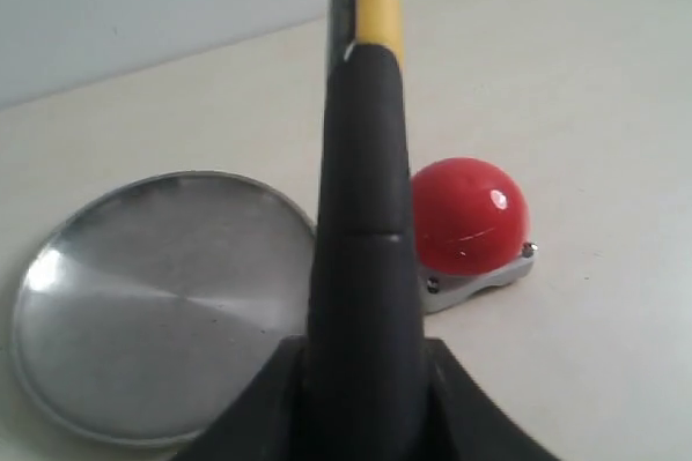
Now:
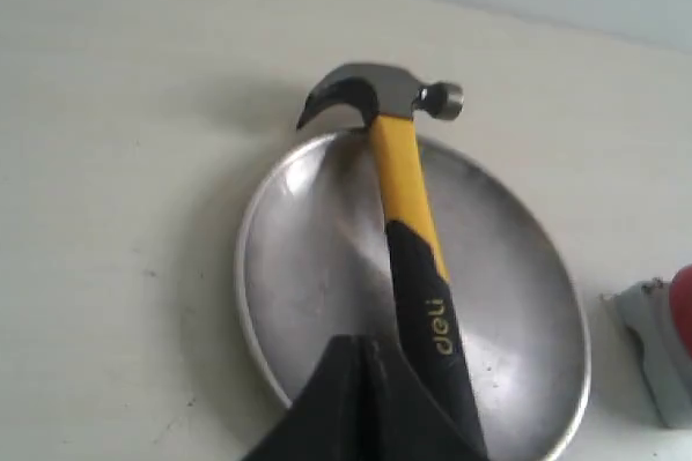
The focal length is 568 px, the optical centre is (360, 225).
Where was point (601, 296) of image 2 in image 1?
hidden
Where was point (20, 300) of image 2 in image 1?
out of view
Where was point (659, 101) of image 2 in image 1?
[433, 38]
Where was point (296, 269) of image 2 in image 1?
[77, 318]
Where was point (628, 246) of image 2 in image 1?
hidden
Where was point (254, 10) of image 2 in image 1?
[33, 132]
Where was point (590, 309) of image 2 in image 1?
hidden
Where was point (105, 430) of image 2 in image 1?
out of view
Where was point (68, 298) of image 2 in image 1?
out of view
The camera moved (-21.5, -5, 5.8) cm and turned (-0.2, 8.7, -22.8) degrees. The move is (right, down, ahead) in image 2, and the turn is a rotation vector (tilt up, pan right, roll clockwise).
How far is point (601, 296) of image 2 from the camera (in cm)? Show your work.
In image 1: hidden, so can't triangulate
Depth: about 36.5 cm
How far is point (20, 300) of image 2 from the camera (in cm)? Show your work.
In image 1: out of view, so can't triangulate
Depth: about 23.2 cm
